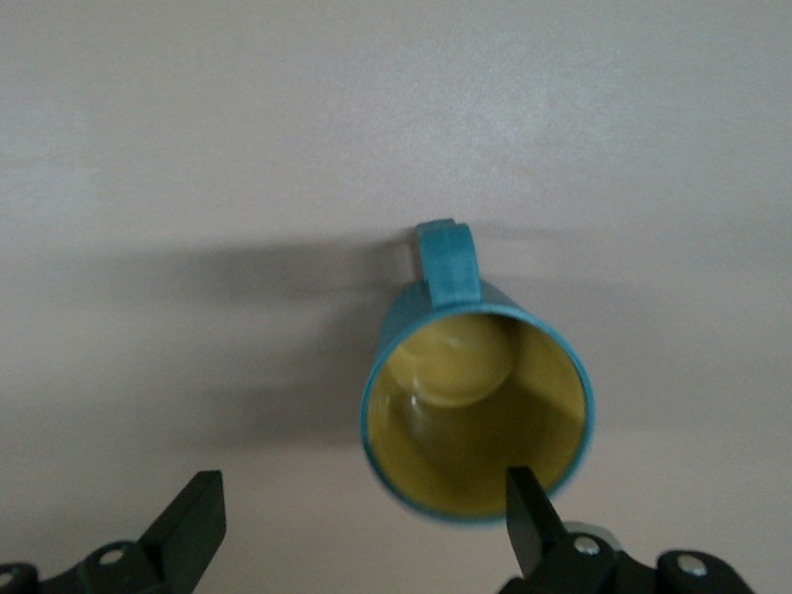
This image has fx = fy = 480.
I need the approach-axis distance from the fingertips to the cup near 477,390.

0.085 m

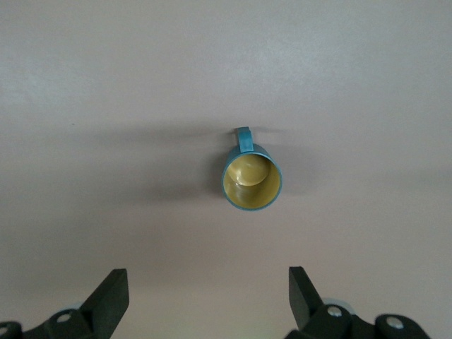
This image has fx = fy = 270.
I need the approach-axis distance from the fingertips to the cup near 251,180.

0.296 m

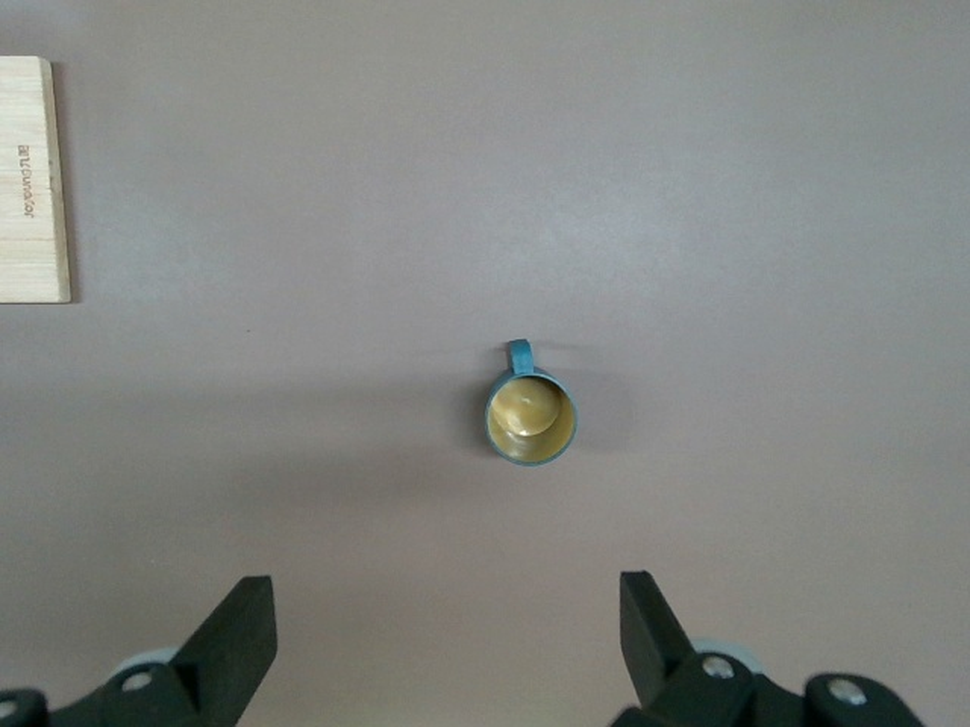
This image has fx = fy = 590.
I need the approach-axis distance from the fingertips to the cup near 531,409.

0.435 m

